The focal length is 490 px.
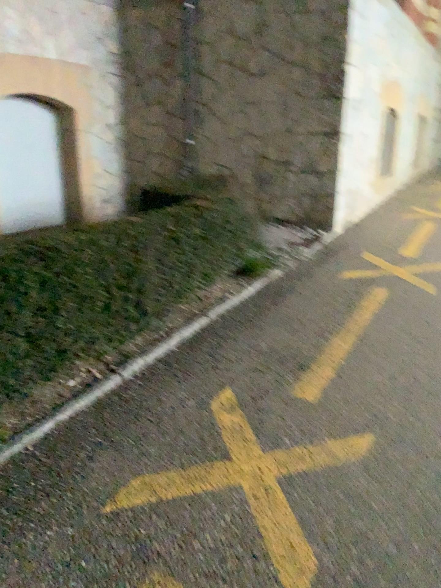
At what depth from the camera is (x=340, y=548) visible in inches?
66.5

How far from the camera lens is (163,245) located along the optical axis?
10.1 feet

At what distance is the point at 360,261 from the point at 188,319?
2.13m

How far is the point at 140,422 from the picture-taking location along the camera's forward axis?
2.35m

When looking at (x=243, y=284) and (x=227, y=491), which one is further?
(x=243, y=284)

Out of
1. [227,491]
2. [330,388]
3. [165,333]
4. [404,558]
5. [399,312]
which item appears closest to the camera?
[404,558]

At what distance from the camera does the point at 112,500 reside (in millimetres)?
1869

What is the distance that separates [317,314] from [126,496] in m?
2.14

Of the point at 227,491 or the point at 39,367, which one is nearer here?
the point at 227,491

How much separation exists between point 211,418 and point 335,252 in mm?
3029

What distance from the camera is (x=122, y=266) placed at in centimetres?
265

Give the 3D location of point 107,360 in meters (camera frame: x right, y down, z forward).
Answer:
(-0.61, 0.40, 2.65)

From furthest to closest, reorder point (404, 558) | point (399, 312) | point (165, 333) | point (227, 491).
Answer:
point (399, 312), point (165, 333), point (227, 491), point (404, 558)

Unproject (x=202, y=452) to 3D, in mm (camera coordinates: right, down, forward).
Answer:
(-78, 736, 2168)

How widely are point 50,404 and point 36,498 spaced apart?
586 millimetres

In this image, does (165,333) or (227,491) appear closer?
(227,491)

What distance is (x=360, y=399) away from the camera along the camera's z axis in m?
2.56

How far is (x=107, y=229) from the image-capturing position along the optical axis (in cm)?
278

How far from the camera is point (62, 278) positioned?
7.94 ft

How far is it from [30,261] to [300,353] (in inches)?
67.8

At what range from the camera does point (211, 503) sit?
185 centimetres

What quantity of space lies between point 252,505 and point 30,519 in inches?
32.7

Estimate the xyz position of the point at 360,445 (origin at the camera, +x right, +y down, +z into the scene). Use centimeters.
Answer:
(62, 70, 215)
